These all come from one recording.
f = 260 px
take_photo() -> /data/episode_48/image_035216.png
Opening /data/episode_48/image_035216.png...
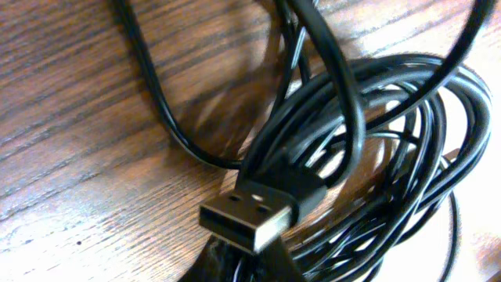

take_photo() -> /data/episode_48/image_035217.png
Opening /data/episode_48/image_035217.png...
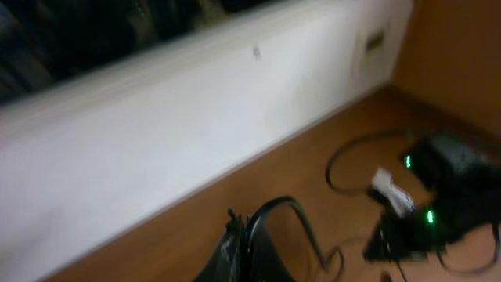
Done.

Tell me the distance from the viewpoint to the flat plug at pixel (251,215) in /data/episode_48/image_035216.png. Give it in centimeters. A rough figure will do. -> 7 centimetres or so.
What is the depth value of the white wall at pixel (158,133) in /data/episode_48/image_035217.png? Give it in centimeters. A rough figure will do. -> It's 55 centimetres away.
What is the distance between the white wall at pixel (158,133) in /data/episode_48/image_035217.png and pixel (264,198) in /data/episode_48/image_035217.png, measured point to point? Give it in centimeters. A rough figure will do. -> I'd say 33 centimetres.
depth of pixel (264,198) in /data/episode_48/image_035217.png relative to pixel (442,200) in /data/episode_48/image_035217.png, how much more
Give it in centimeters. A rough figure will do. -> Just about 37 centimetres.
